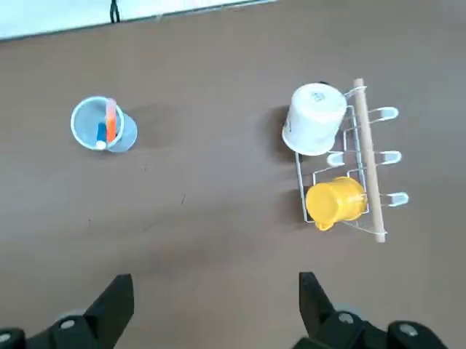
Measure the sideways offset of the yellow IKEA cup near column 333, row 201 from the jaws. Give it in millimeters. right by 160 mm
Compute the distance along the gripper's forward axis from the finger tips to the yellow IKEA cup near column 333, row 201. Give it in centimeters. 27.5 cm
